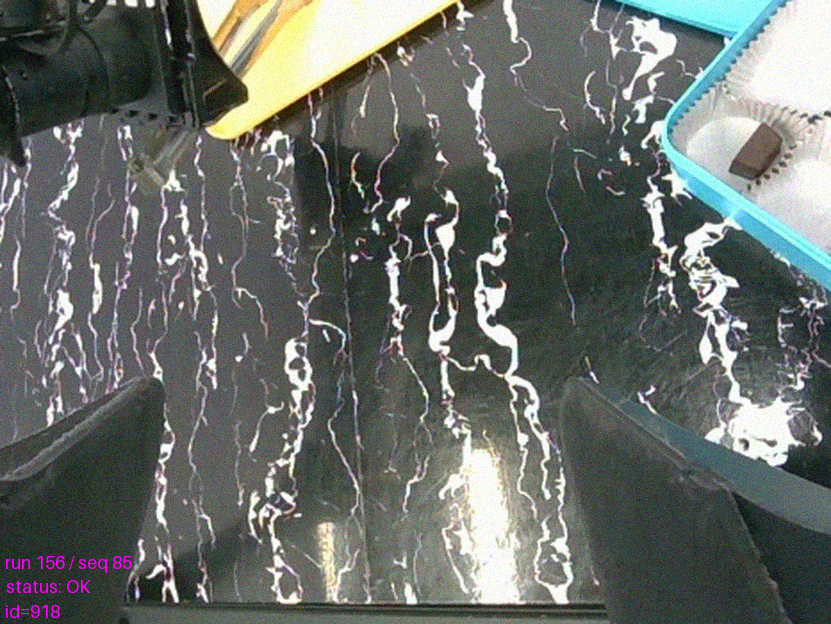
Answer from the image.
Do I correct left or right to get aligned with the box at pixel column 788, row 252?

Right, as far as I can tell.

